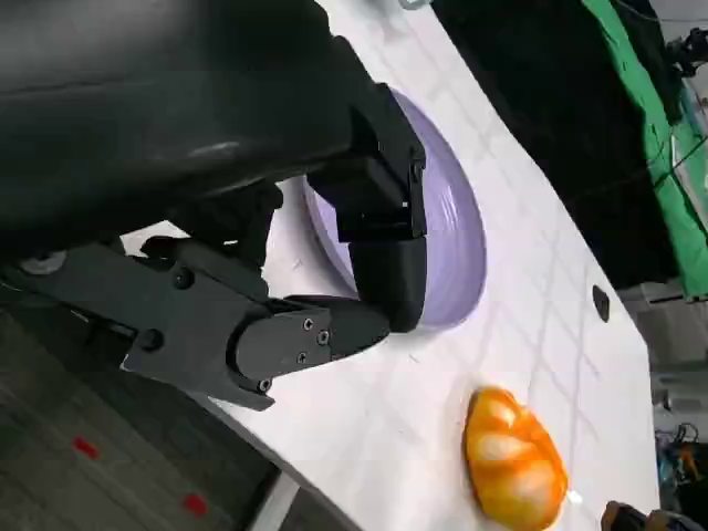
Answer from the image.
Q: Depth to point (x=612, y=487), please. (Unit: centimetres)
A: 50.0cm or so.
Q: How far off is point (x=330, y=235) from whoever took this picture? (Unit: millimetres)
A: 276mm, roughly.
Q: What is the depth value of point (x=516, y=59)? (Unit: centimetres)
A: The camera is 80.9cm from point (x=516, y=59).
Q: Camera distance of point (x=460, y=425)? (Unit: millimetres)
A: About 340mm from the camera.
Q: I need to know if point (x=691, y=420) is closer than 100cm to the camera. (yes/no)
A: No
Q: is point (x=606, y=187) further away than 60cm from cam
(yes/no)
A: Yes
